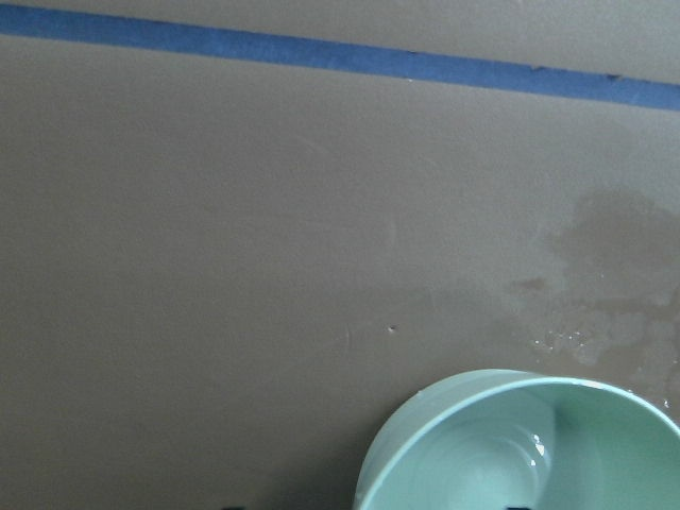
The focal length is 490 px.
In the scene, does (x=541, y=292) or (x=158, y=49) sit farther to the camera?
(x=541, y=292)

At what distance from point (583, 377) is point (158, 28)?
0.656 ft

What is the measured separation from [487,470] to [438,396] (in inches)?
1.62

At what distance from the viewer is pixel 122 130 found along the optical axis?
0.165 metres

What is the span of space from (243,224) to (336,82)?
5.9cm

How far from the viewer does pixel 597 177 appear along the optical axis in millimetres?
186

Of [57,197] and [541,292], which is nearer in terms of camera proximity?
[57,197]

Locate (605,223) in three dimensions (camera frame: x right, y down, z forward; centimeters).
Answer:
(10.1, -1.3, 18.8)

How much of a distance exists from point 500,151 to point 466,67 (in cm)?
3.2

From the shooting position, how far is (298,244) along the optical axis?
0.175 meters

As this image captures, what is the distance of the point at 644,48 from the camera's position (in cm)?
18.4

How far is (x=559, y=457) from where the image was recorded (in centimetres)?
18.8

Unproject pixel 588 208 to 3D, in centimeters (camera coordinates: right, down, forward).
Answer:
(9.4, -1.9, 18.7)

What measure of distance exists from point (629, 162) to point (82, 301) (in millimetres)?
205

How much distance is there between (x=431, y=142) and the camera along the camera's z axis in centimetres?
17.8

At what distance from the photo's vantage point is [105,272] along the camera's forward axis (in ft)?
0.551

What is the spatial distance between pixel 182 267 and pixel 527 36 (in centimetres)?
14.8

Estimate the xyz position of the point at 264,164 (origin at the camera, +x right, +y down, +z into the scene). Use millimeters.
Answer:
(-27, -33, 171)

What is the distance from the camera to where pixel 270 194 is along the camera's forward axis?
17.3cm

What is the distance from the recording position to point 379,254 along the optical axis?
0.586 ft
